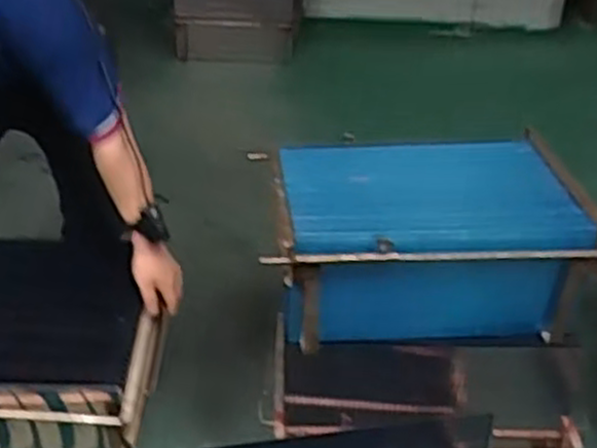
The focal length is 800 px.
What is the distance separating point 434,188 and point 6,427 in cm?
90.9

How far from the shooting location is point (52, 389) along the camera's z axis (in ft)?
4.626

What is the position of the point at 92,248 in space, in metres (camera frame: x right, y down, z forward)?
(-0.445, 0.052, 1.725)

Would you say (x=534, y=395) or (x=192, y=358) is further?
(x=192, y=358)

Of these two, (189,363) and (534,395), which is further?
(189,363)

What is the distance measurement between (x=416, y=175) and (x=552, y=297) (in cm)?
30.7

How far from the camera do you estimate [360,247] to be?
1.266 meters

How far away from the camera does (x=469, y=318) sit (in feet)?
4.505

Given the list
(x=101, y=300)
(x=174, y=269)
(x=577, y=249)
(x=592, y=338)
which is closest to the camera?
(x=577, y=249)

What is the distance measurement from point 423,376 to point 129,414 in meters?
0.610

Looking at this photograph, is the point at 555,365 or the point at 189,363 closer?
the point at 555,365

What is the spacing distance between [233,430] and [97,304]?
0.417 metres

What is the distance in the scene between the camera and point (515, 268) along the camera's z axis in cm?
130.8

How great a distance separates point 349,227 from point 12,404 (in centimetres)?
68.1

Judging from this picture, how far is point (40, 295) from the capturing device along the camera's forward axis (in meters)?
1.708

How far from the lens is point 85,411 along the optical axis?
145.0 cm

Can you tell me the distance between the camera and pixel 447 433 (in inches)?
59.77

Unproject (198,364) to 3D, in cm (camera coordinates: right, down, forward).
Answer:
(-24.4, 34.4, 195.8)

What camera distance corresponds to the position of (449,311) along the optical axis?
1.371 meters

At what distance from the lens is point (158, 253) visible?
1.478 meters

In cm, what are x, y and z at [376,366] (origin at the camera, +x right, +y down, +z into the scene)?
(16.1, 29.4, 166.7)

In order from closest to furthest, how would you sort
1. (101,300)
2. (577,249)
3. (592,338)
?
(577,249)
(101,300)
(592,338)

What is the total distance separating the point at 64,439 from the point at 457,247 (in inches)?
31.94
